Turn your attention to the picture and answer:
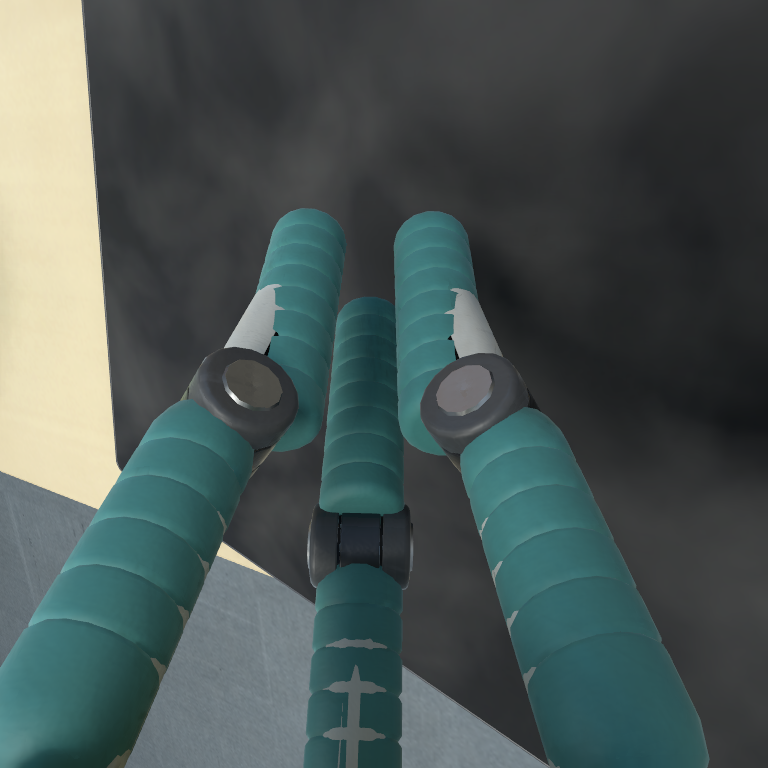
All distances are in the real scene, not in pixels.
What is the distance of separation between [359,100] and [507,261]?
0.048m

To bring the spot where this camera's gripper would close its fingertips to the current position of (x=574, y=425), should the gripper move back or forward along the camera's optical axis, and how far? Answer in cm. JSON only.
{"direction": "forward", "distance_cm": 2.4}

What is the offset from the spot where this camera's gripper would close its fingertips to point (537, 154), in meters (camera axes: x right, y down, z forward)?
(0.033, -0.030, 0.007)

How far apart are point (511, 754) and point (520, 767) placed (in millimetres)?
27

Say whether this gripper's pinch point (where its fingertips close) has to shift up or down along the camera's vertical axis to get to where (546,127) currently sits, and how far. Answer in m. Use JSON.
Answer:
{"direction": "up", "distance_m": 0.034}

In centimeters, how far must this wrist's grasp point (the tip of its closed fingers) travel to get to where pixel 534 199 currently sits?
4.1

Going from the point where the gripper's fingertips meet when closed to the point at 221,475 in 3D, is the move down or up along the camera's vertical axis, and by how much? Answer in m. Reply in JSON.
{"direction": "down", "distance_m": 0.025}

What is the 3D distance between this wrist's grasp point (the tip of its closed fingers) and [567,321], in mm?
44

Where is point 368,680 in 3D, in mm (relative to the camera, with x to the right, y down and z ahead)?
(-2, 42, 100)

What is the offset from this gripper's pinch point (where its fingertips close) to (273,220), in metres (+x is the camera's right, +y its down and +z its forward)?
(-0.026, -0.027, 0.052)

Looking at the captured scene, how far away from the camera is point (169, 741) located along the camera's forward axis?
1.959 metres

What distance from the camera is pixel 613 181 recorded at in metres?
0.130

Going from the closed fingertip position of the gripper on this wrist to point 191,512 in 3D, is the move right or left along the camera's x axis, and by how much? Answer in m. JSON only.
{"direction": "left", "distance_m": 0.018}

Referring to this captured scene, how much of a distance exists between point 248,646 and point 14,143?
4.974 ft

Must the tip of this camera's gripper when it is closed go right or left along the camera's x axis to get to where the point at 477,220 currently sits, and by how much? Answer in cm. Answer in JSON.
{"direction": "right", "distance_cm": 2.3}

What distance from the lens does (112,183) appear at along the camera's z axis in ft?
0.700

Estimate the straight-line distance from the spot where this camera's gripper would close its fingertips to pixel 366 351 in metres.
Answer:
0.009

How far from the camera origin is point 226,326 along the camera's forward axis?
0.208 m

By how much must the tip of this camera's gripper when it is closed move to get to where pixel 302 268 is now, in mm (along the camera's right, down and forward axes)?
(-10, -4, -16)

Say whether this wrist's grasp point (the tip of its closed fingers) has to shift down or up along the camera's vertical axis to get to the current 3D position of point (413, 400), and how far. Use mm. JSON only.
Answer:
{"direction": "down", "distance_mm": 17}
